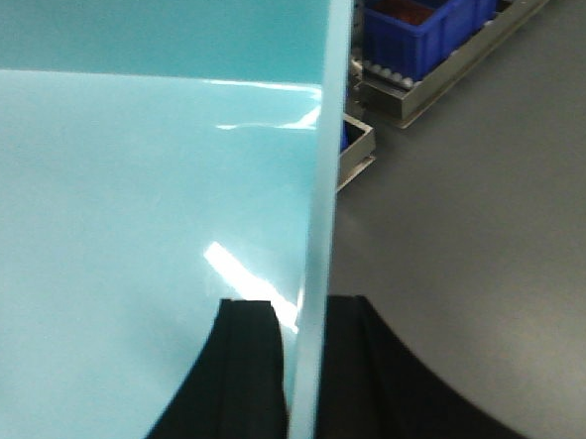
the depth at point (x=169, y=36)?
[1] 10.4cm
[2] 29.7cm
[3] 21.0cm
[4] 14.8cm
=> 3
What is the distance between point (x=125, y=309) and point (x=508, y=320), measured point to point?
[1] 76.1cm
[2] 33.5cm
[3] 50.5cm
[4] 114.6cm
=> 4
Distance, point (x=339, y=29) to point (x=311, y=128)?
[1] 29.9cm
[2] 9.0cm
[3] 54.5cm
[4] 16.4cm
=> 2
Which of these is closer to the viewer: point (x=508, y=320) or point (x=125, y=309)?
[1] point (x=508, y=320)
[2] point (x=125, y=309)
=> 2
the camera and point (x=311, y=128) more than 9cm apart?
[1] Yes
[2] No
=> 1
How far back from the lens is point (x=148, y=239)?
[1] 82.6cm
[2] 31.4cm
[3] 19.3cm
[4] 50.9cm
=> 3
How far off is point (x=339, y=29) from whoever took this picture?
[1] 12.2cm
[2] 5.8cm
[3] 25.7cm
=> 1
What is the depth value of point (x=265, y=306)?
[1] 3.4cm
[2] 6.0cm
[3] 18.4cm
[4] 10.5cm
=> 4
